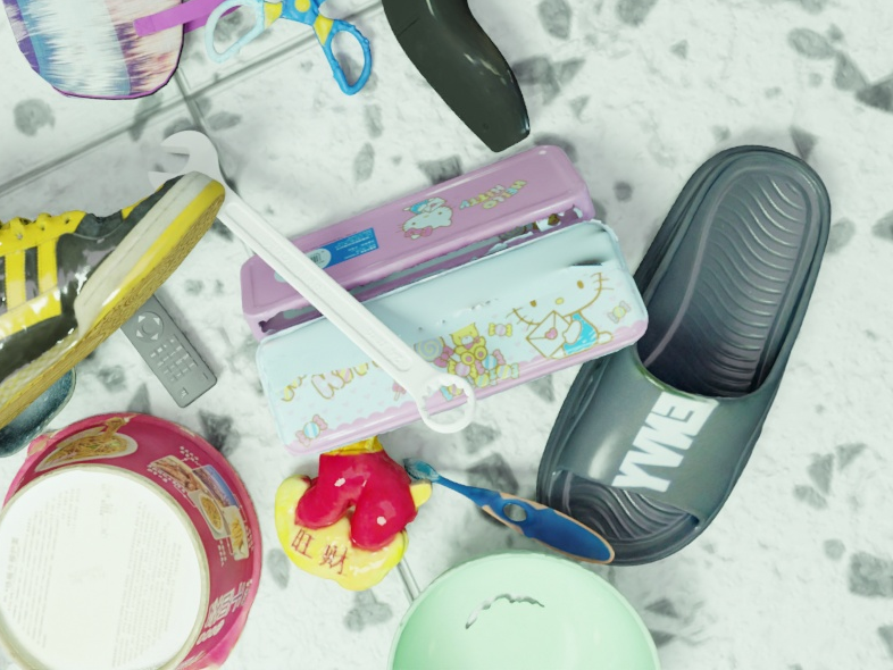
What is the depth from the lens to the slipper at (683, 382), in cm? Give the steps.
Opposite edges: (802, 159), (598, 533)
Physical size across the line of sight: about 24.3 cm
Apparent size = sqrt((802 - 598)^2 + (533 - 159)^2) = 426 px
Focal length: about 1040 px
Distance from the camera = focal length * physical size / apparent size = 1040 * 24.3 / 426 = 59.3 cm
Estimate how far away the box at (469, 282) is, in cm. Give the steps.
Opposite edges: (257, 372), (618, 241)
Physical size across the line of sight: about 22.1 cm
Apparent size = sqrt((618 - 257)^2 + (372 - 241)^2) = 384 px
Distance from the camera = focal length * physical size / apparent size = 1040 * 22.1 / 384 = 59.9 cm
